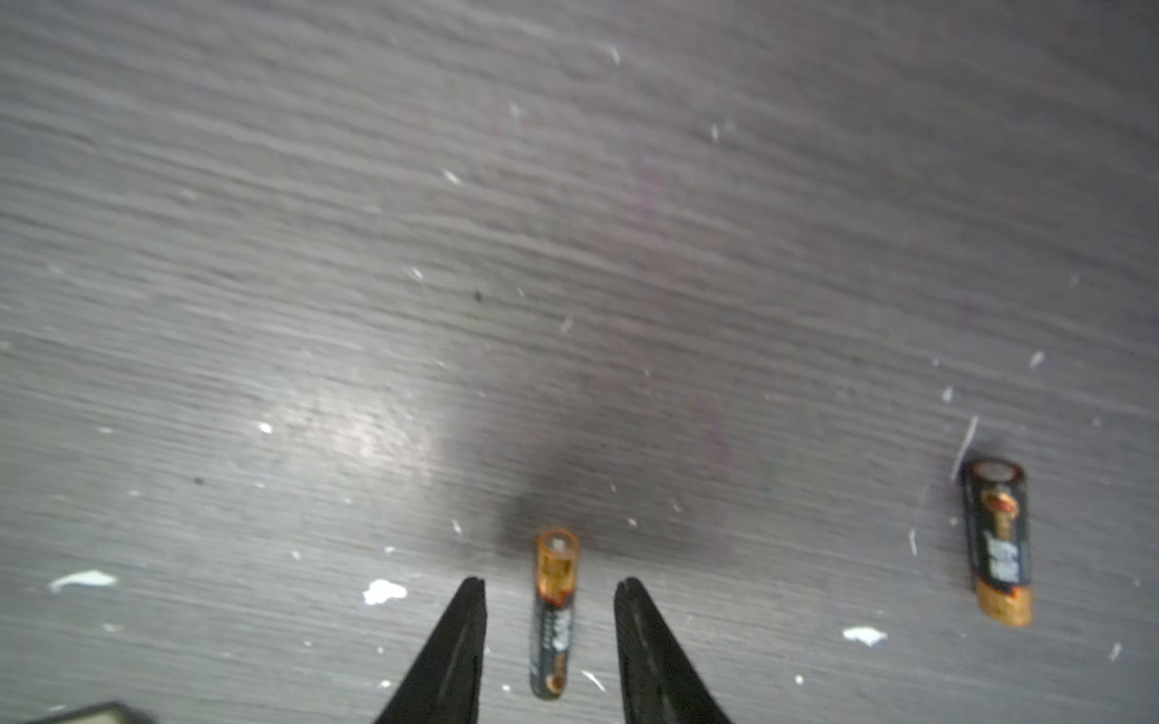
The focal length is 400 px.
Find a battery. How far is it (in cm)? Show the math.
Pixel: (992, 476)
Edge pixels: (993, 457), (1002, 622)
Size in pixels = √((1002 − 993)² + (622 − 457)²) = 165 px
Actual size ≈ 4.3 cm
Distance from the camera = focal length × actual size ÷ size in pixels = 400 × 4.3 ÷ 165 = 10.4 cm
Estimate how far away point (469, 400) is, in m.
0.10
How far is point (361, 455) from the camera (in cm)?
9.7
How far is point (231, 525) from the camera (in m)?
0.10
